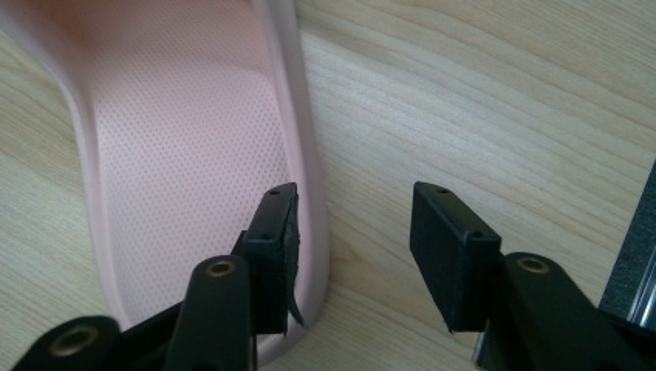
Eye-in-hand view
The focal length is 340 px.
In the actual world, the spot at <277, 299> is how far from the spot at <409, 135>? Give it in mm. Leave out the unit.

109

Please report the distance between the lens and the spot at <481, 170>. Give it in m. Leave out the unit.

0.154

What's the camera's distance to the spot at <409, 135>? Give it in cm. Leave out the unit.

15.7

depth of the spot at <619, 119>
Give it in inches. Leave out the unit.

6.3

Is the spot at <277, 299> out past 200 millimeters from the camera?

No.

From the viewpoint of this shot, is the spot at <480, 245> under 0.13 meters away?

Yes.

